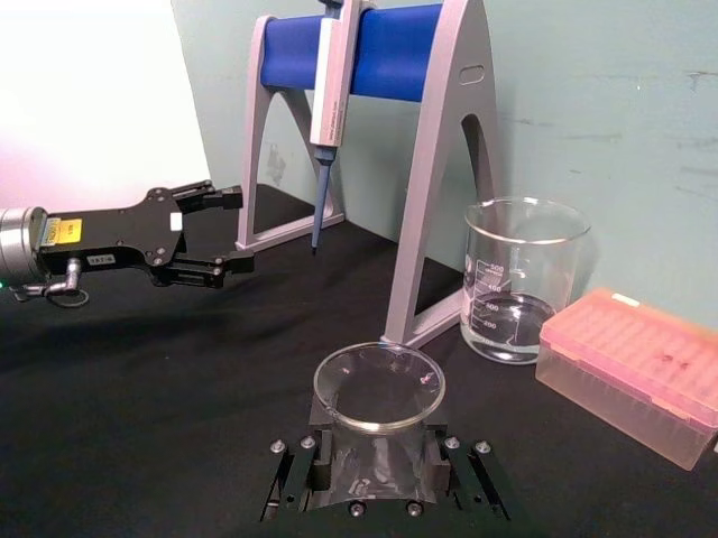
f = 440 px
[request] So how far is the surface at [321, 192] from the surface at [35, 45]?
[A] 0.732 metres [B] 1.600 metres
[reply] [A]
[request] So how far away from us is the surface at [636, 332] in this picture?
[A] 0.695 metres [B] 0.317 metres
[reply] [B]
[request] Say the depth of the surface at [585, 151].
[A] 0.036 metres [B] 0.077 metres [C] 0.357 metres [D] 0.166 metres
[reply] [C]
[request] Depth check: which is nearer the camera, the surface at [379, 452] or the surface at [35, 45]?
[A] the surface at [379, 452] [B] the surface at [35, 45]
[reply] [A]
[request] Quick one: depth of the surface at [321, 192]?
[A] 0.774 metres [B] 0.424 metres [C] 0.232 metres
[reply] [B]
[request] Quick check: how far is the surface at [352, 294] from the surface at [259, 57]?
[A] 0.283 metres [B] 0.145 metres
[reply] [A]
